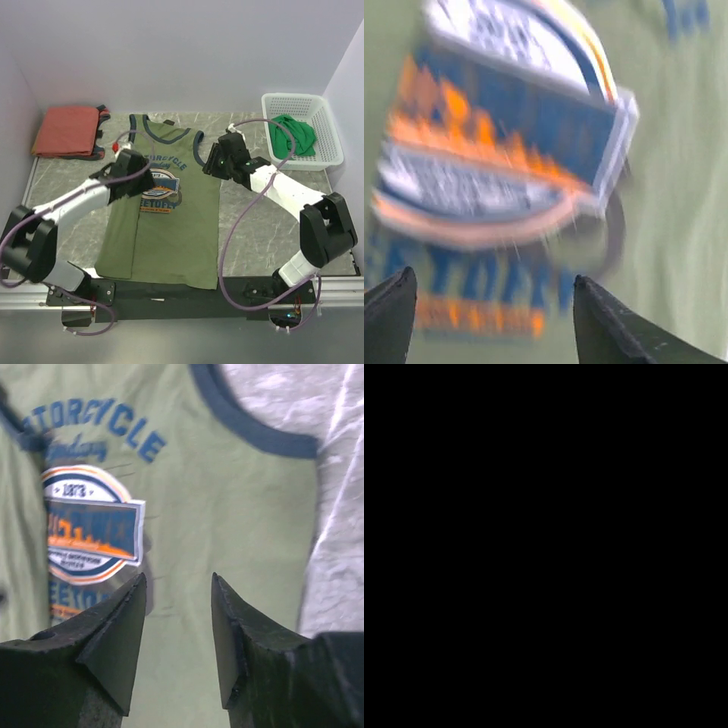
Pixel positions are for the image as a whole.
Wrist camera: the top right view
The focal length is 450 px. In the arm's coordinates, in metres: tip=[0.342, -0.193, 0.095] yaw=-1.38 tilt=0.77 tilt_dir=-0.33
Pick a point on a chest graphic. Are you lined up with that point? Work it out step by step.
Chest graphic: at (490, 148)
Where the gripper would land if lowered straight down: (428, 230)
Error right in the picture ≈ 0.032 m
Error up in the picture ≈ 0.040 m
Picture right, in the arm's axes = (cos(yaw), sin(yaw)) = (cos(-1.38), sin(-1.38)) = (0.190, -0.982)
Picture up, in the arm's axes = (-sin(yaw), cos(yaw)) = (0.982, 0.190)
Move = error right × picture right + error up × picture up = 0.032 × (0.190, -0.982) + 0.040 × (0.982, 0.190) = (0.045, -0.024) m
Target = tip + move = (0.342, -0.193) + (0.045, -0.024) = (0.387, -0.217) m
Length of the move = √(0.045² + (-0.024)²) = 0.051 m
Lined up (within 0.02 m)? 0.051 ≥ 0.02, so no
